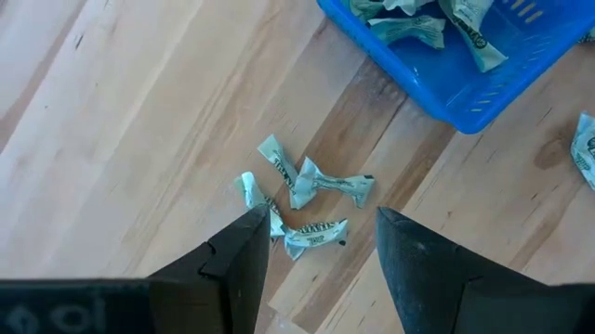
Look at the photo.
Prompt: What distance separates the spot at 573,257 from the spot at 86,98? Answer in cm. Answer in a sentence.
Response: It comes to 40 centimetres.

Prompt: What distance separates the spot at 277,30 from the spot at 86,153? Answer in cm. Answer in a sentence.
Response: It comes to 19 centimetres.

Prompt: What distance separates the spot at 442,87 from the spot at 315,213? Answer in cm. Answer in a sentence.
Response: It comes to 13 centimetres.

Prompt: What distance is the spot at 573,257 from the camera at? Answer in cm. Tell me briefly.
Response: Estimated at 22 centimetres.

Prompt: Say whether the spot at 277,30 is located less than 50 centimetres from the camera that shot this.
Response: yes

